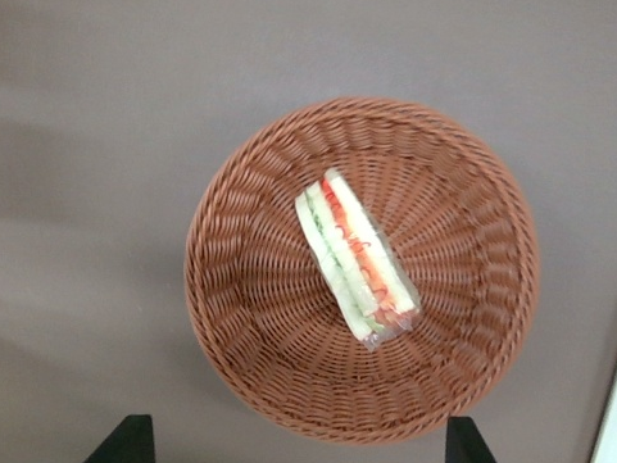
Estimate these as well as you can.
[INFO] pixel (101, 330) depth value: 48.2 centimeters
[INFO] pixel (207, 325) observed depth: 42.2 centimeters
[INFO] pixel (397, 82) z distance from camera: 44.6 centimeters
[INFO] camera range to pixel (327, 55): 44.7 centimeters
